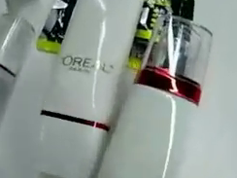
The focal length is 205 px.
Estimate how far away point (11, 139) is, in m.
0.14
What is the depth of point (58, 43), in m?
0.15
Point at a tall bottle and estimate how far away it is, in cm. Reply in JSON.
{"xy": [143, 160], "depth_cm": 9.2}
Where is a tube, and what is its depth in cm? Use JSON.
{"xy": [89, 77], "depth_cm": 11.2}
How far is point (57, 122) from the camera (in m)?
0.11
